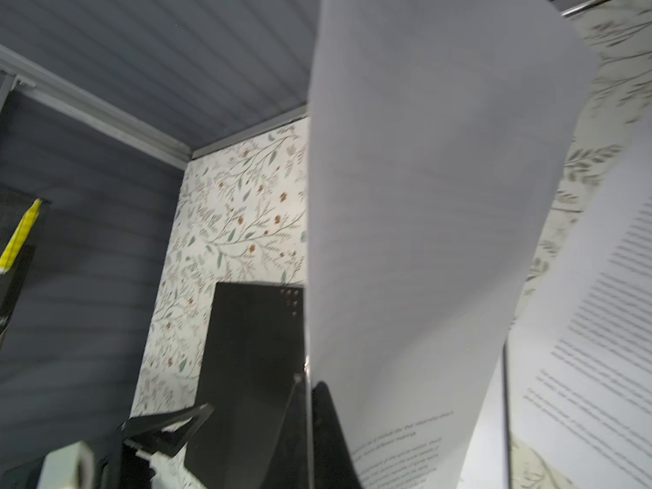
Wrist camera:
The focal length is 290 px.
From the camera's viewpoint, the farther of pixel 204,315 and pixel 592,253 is pixel 204,315.
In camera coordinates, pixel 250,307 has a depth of 50 centimeters.
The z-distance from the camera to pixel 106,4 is 40 centimeters.
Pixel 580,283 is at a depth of 27 centimeters.
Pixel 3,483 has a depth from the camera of 18 centimeters.
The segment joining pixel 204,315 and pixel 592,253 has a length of 59 centimeters.
